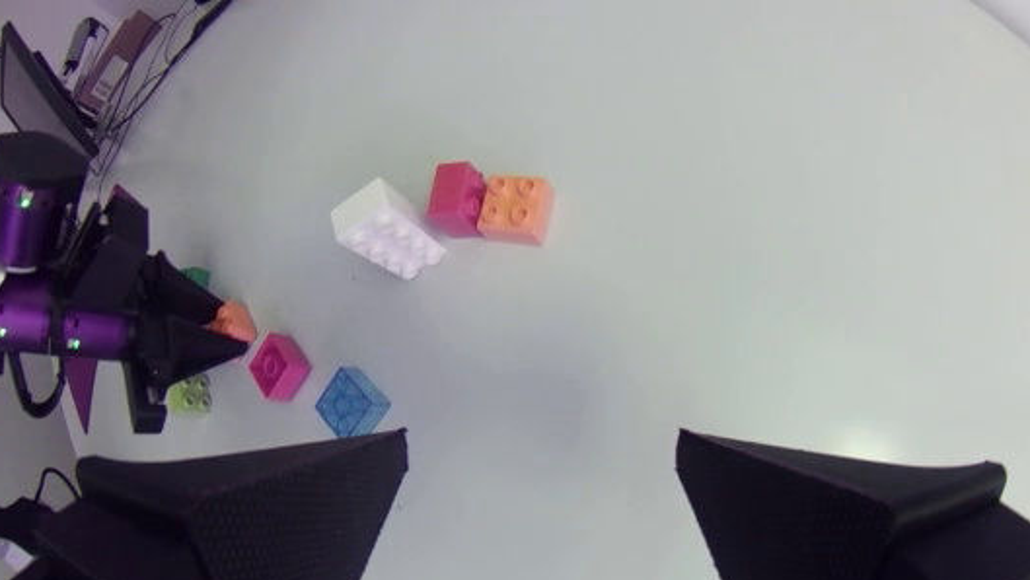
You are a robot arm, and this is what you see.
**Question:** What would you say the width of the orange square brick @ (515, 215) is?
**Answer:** 33 millimetres

